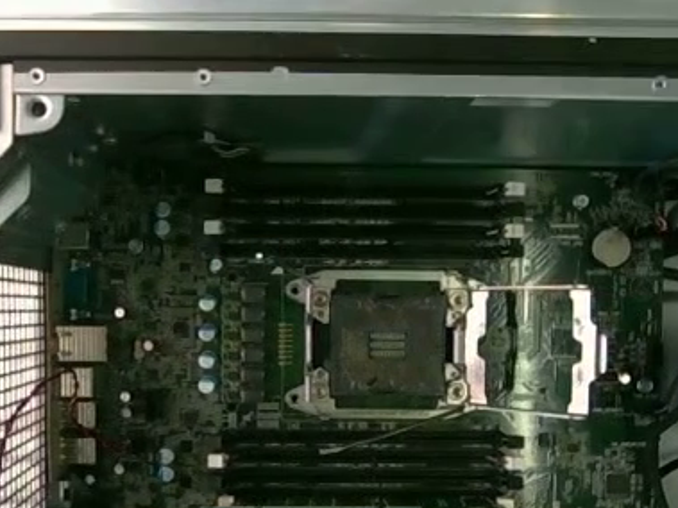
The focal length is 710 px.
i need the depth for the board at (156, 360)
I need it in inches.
13.9in.
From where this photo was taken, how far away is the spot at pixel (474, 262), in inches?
14.6in.
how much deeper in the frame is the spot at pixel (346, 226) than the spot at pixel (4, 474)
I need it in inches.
4.6in.
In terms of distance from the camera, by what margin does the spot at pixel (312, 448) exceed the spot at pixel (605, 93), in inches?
5.1in.
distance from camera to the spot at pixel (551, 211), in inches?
14.9in.
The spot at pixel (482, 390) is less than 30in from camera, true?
Yes.
